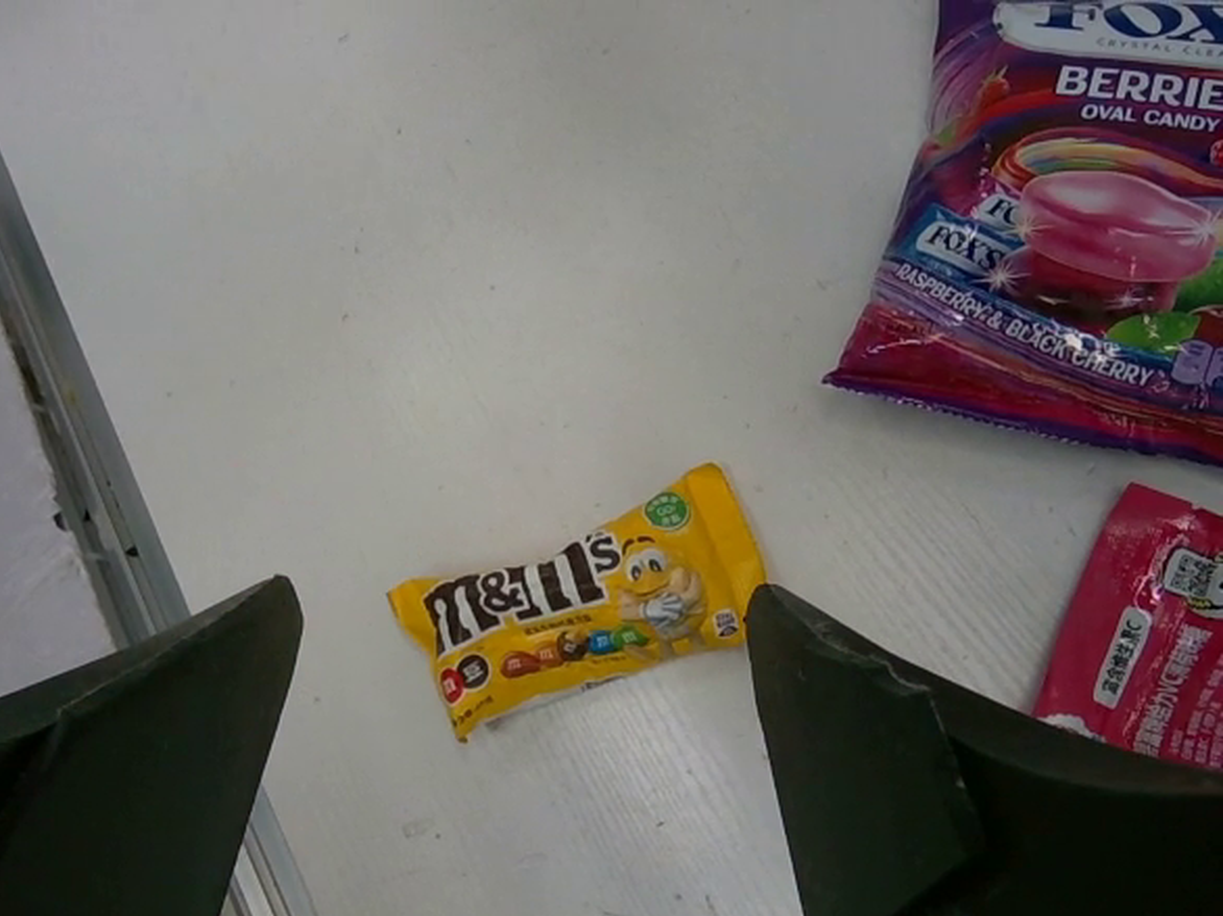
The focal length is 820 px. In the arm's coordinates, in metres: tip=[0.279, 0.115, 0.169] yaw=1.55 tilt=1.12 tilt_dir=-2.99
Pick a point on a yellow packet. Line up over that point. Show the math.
Yellow packet: pixel (654, 585)
Spot straight below the gripper: (665, 640)
Error right in the picture: about -0.003 m
Error up in the picture: about 0.018 m
Picture right, in the arm's axes = (cos(yaw), sin(yaw)) = (cos(1.55), sin(1.55)) = (0.021, 1.000)
Picture up, in the arm's axes = (-sin(yaw), cos(yaw)) = (-1.000, 0.021)
Move = error right * picture right + error up * picture up = -0.003 * (0.021, 1.000) + 0.018 * (-1.000, 0.021) = (-0.018, -0.003) m
Goal = tip + move = (0.279, 0.115) + (-0.018, -0.003) = (0.261, 0.112) m
Length of the move = sqrt((-0.018)^2 + (-0.003)^2) = 0.018 m
Already lined up (within 0.02 m)? 0.018 < 0.02, so yes
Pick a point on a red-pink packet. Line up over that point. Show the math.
Red-pink packet: pixel (1136, 658)
Spot straight below the gripper: (665, 640)
Error right in the picture: about 0.140 m
Error up in the picture: about -0.006 m
Picture right, in the arm's axes = (cos(yaw), sin(yaw)) = (cos(1.55), sin(1.55)) = (0.021, 1.000)
Picture up, in the arm's axes = (-sin(yaw), cos(yaw)) = (-1.000, 0.021)
Move = error right * picture right + error up * picture up = 0.140 * (0.021, 1.000) + (-0.006) * (-1.000, 0.021) = (0.009, 0.140) m
Goal = tip + move = (0.279, 0.115) + (0.009, 0.140) = (0.288, 0.255) m
Length of the move = sqrt(0.009^2 + 0.140^2) = 0.140 m
Already lined up (within 0.02 m)? 0.140 >= 0.02, so no
